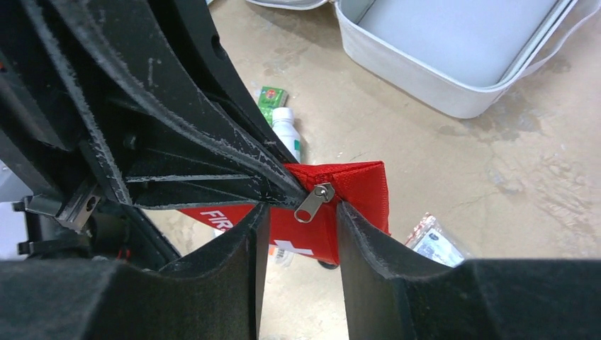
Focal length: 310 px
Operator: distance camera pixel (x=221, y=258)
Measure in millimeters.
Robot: 80
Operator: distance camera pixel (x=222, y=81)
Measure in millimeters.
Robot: 110
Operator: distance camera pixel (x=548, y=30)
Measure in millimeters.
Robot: 311
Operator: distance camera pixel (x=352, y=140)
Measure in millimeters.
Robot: 420
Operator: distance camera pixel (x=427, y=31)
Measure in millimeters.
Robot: 412
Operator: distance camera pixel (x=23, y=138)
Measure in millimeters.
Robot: 88
